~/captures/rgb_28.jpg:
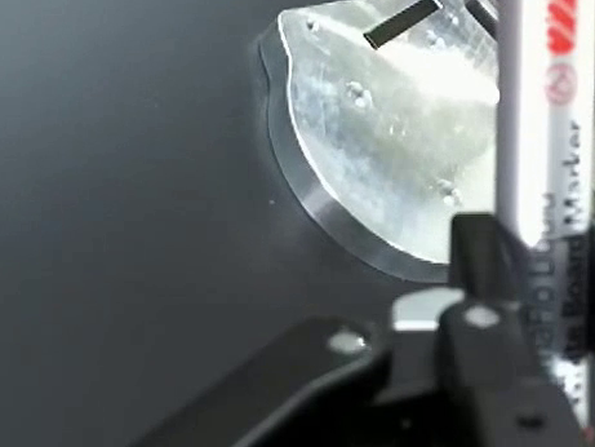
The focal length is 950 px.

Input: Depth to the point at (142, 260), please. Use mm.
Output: 383
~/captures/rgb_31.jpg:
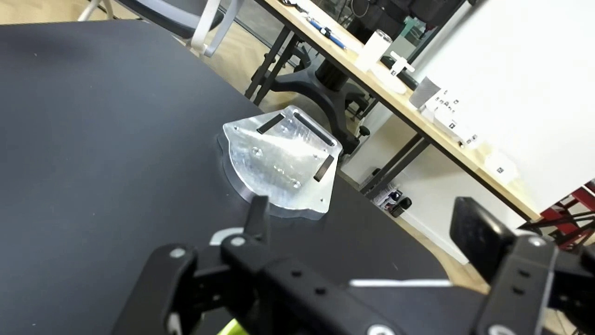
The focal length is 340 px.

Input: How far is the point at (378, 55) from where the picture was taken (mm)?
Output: 1475
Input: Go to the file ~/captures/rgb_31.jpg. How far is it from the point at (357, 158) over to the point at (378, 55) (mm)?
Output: 916
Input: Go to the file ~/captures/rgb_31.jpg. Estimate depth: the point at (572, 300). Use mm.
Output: 112
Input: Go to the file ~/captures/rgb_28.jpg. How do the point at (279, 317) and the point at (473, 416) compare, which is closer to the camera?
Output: point at (473, 416)
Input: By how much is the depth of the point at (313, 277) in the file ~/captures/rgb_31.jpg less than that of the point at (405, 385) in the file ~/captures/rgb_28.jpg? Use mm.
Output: 32
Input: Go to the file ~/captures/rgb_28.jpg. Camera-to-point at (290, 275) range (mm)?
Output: 424
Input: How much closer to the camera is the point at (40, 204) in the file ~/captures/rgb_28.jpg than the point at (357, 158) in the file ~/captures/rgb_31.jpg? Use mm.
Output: 1918
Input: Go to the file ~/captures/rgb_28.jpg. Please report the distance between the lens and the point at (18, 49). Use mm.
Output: 405
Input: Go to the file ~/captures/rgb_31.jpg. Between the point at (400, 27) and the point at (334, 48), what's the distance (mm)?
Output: 919
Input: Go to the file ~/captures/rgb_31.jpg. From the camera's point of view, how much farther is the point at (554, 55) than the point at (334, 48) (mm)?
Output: 269
